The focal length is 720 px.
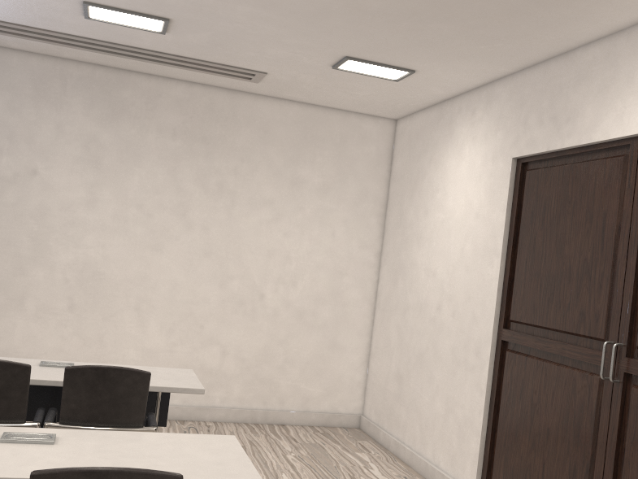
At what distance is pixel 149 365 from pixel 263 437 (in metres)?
1.17

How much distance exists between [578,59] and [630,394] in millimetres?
1930

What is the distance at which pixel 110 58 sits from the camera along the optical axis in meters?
5.82

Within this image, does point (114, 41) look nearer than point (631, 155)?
No

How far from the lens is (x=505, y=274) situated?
4728mm

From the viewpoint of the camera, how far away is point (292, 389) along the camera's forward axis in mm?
6578

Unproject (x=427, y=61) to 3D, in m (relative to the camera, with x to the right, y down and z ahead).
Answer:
(0.73, -1.19, 4.84)

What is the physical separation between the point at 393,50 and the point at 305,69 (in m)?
0.96

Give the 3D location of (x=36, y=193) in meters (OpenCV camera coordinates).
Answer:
(-2.31, -0.38, 5.97)

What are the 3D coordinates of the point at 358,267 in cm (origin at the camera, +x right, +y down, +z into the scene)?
(37, 26, 675)

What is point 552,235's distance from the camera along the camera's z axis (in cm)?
429

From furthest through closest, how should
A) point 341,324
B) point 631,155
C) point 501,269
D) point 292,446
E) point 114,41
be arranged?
point 341,324
point 292,446
point 114,41
point 501,269
point 631,155

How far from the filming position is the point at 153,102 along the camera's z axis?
622 centimetres

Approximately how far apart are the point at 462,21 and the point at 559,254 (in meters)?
1.45

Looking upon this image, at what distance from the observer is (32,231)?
596 centimetres

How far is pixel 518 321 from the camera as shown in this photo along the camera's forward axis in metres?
4.53

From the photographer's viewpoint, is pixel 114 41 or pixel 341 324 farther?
pixel 341 324

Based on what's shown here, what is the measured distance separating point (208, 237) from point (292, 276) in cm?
85

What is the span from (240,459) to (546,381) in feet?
7.46

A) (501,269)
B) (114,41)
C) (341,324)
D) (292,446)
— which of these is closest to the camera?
(501,269)

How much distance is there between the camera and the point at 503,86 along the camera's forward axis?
498 centimetres

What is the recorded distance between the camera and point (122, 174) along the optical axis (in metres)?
6.15

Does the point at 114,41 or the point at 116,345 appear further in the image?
the point at 116,345
